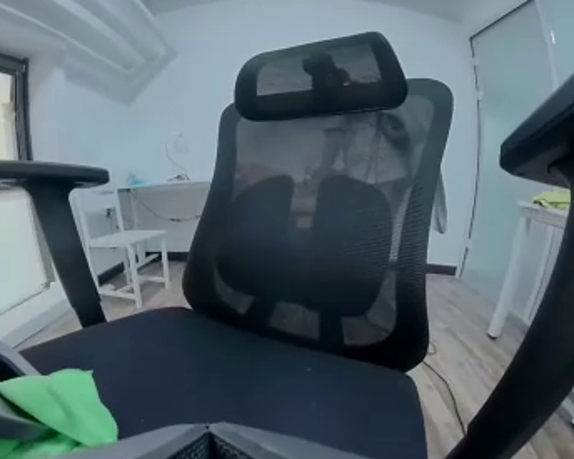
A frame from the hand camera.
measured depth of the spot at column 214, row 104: 2208mm
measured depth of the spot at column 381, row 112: 486mm
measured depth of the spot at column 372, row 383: 291mm
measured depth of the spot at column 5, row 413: 68mm
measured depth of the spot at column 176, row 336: 342mm
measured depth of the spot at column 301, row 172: 499mm
